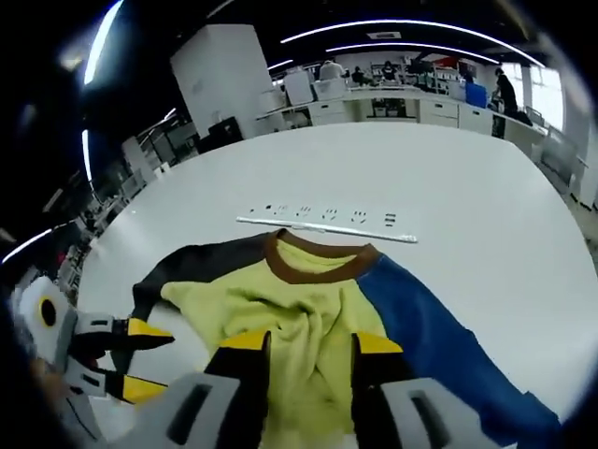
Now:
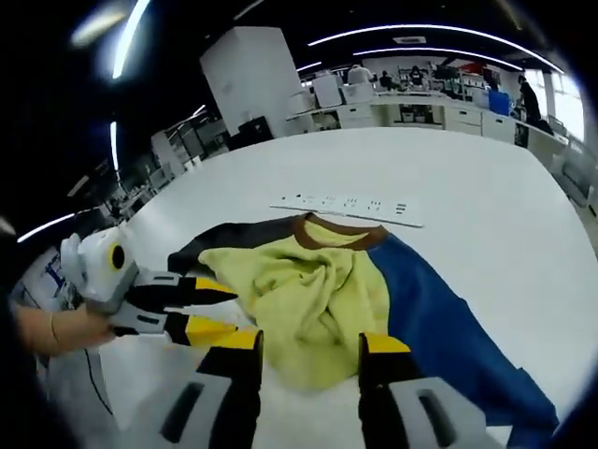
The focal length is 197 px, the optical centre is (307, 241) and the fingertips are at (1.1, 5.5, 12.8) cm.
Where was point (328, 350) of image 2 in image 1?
[318, 412]
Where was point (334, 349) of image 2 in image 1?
[325, 410]
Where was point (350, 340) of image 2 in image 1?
[343, 398]
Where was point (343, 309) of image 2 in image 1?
[332, 364]
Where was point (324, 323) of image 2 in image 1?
[312, 382]
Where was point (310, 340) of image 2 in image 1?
[296, 406]
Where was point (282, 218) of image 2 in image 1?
[252, 236]
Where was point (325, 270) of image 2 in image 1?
[308, 321]
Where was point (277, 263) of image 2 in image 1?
[247, 307]
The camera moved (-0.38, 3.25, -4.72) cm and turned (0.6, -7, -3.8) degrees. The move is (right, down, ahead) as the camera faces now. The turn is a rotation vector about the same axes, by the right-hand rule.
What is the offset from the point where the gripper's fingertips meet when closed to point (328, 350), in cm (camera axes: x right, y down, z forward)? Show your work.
Same point in image 1: (318, 412)
Lens distortion: too large to triangulate
Depth by eye: about 15.5 cm
Right of the camera: about 1.8 cm
Down from the camera: about 9.7 cm
Offset = (right, down, depth) - fingertips = (1.8, 9.7, 15.5) - (1.1, 5.5, 12.8) = (0.7, 4.2, 2.7) cm
Would closing now pinch that exact spot? no
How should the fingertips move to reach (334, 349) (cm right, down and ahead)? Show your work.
Same point in image 1: (325, 410)
Lens distortion: too large to triangulate
Depth by eye: about 15.6 cm
Right of the camera: about 2.4 cm
Down from the camera: about 9.7 cm
Offset = (right, down, depth) - fingertips = (2.4, 9.7, 15.6) - (1.1, 5.5, 12.8) = (1.3, 4.2, 2.8) cm
Would closing now pinch that exact spot? no
